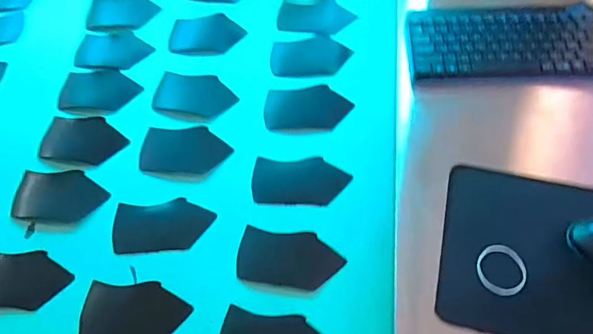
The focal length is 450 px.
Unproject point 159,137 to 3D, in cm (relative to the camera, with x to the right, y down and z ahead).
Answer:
(-20.7, -4.4, 68.0)

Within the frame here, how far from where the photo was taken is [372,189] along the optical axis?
613 mm

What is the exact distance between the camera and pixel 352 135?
66.6 cm

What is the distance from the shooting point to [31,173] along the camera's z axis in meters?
0.67

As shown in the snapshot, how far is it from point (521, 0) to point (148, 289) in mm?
865

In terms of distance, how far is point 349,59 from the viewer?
740mm

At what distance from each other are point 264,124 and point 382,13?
294 mm

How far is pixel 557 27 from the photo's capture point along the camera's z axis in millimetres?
680

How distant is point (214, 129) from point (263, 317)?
0.28 meters

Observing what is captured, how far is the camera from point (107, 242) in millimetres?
610

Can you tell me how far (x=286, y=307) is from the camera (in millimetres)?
552

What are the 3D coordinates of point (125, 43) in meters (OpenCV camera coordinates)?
(-0.301, -0.216, 0.789)

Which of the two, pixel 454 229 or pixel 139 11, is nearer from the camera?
pixel 454 229

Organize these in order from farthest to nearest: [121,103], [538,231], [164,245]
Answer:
[121,103] → [164,245] → [538,231]

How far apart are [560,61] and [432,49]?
0.18 m

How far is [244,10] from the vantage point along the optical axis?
2.680ft

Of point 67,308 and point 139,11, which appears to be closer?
point 67,308

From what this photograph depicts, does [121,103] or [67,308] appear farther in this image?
[121,103]

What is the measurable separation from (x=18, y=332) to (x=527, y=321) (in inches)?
23.93

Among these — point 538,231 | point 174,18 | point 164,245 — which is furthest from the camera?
point 174,18

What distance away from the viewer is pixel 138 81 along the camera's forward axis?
741 mm

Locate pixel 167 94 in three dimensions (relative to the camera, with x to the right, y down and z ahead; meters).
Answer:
(-0.209, -0.117, 0.728)

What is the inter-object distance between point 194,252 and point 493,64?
0.51 m
